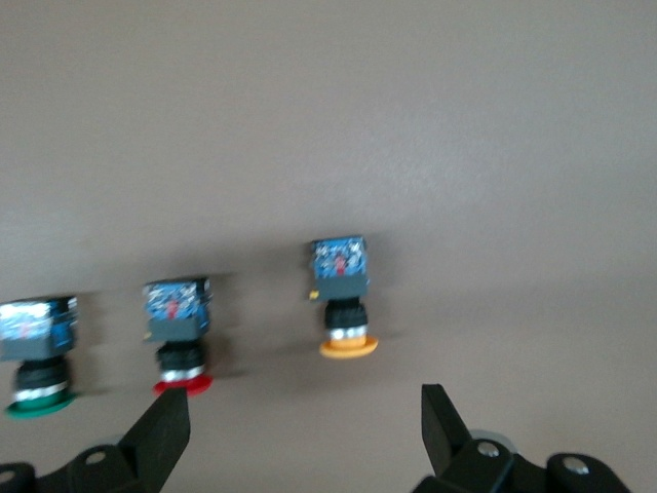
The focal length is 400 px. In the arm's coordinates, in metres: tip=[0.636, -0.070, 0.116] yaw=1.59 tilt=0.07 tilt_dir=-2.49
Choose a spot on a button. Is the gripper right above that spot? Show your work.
Button: at (344, 296)
Spot straight below the gripper: (322, 320)
Gap right in the image ~ 0.017 m
Gap up in the image ~ 0.022 m
Image right, in the arm's axes = (cos(yaw), sin(yaw)) = (cos(1.59), sin(1.59)) = (-0.019, 1.000)
Image up, in the arm's axes = (-sin(yaw), cos(yaw)) = (-1.000, -0.019)
Move = gap right * image right + gap up * image up = 0.017 * (-0.019, 1.000) + 0.022 * (-1.000, -0.019) = (-0.022, 0.017) m
Goal = tip + move = (0.636, -0.070) + (-0.022, 0.017) = (0.614, -0.053) m
Length of the move = sqrt((-0.022)**2 + 0.017**2) = 0.028 m
Lined up (within 0.02 m)? 0.028 >= 0.02, so no
